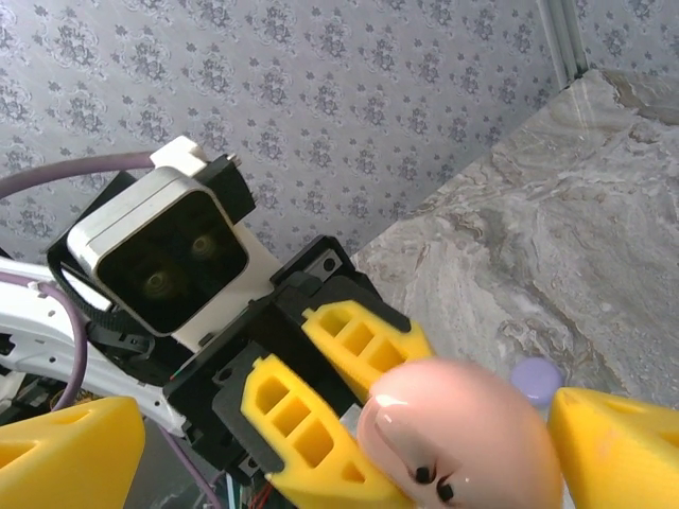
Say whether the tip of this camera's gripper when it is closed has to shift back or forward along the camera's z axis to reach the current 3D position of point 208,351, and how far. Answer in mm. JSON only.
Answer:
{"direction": "forward", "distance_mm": 64}

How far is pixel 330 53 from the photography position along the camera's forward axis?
633mm

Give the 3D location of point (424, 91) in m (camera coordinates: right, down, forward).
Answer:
(0.145, -0.281, 0.711)

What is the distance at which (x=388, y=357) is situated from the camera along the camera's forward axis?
0.134m

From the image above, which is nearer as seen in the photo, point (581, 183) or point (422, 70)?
point (581, 183)

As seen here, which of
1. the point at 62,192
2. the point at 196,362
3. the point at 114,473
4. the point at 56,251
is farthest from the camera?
the point at 62,192

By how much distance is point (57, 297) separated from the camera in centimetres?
29.1

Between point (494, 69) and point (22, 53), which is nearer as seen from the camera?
point (22, 53)

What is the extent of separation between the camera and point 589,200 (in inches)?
21.11

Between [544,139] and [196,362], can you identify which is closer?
[196,362]

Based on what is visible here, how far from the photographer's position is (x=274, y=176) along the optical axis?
696 mm

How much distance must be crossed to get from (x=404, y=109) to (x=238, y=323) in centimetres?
63.8

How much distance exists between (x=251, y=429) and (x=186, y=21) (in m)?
0.595

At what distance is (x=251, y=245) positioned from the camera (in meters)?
0.165

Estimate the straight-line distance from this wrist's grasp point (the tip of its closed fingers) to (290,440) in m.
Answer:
0.036

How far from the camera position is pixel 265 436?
122mm

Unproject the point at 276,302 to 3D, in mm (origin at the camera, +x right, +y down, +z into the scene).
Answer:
(-25, 19, 161)

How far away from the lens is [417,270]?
0.627 metres

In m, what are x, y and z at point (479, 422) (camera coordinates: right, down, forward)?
(0.030, 0.037, 0.090)

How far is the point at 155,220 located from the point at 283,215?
622 millimetres

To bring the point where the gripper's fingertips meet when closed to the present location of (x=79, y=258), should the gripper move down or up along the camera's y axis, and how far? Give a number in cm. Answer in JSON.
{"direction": "up", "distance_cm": 3.4}

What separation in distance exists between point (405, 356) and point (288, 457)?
46mm

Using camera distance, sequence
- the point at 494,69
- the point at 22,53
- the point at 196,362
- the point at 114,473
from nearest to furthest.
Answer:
1. the point at 114,473
2. the point at 196,362
3. the point at 22,53
4. the point at 494,69

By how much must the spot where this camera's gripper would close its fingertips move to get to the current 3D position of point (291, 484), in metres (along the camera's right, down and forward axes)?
(-0.015, 0.027, 0.018)

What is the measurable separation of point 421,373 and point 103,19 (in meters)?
0.628

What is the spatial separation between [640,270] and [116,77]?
68.8 cm

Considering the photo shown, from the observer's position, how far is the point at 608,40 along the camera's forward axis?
0.676 m
